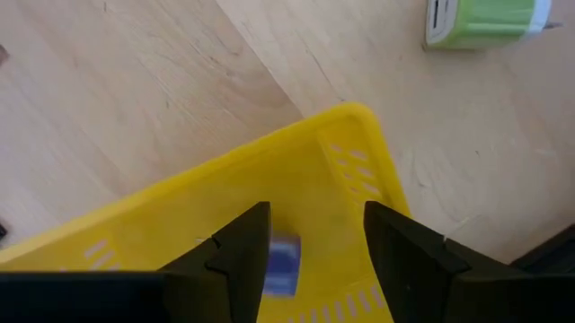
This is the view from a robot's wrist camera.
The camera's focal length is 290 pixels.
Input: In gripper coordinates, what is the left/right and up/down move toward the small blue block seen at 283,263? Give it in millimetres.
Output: Move 13 millimetres left and 32 millimetres down.
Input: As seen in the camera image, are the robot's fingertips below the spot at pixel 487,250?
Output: No.
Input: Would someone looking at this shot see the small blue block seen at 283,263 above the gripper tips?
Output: No.
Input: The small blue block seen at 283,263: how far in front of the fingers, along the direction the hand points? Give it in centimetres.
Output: Roughly 1 centimetre.
